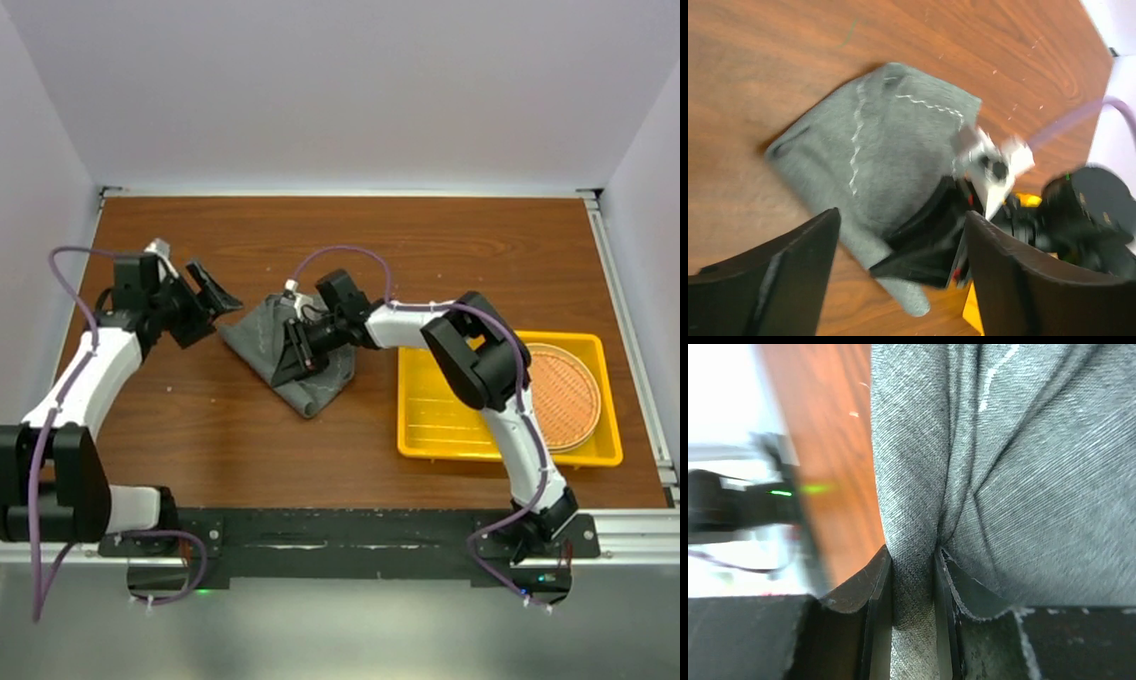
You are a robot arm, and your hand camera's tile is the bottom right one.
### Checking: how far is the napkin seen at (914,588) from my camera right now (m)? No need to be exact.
0.13 metres.

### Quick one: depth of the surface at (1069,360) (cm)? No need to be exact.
9 centimetres.

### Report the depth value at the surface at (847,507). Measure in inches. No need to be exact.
10 inches.

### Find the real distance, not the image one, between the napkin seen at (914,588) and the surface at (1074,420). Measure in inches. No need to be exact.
4 inches.

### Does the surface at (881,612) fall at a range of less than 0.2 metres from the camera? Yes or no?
Yes.

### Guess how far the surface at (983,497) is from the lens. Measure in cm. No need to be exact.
12 centimetres.

